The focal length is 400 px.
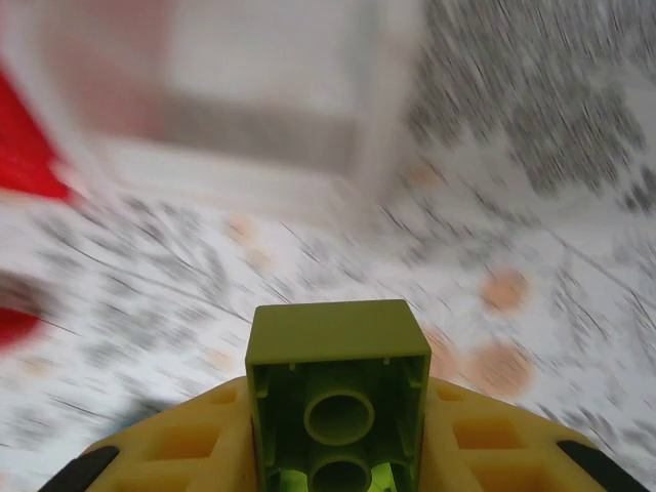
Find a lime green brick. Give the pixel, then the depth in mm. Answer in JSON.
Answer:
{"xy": [337, 354], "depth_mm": 68}

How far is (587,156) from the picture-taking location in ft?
0.594

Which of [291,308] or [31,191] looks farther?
[31,191]

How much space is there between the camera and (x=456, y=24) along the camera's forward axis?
0.180 metres

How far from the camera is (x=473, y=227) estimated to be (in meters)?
0.187

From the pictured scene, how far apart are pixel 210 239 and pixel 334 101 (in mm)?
88

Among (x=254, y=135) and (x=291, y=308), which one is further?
(x=254, y=135)

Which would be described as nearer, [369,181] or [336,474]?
[336,474]

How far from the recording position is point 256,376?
0.071m

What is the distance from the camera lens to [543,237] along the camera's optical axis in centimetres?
18.5

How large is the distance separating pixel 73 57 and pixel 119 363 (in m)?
0.152

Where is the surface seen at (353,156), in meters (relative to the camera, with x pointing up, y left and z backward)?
(0.042, -0.010, -0.186)

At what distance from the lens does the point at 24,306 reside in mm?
203

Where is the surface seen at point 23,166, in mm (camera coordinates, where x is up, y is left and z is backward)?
(29, 114, -146)

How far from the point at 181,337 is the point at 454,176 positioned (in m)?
0.154

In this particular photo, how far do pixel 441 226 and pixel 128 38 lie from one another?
17.2cm

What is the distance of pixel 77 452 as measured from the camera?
61 mm

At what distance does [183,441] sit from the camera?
7.1 centimetres
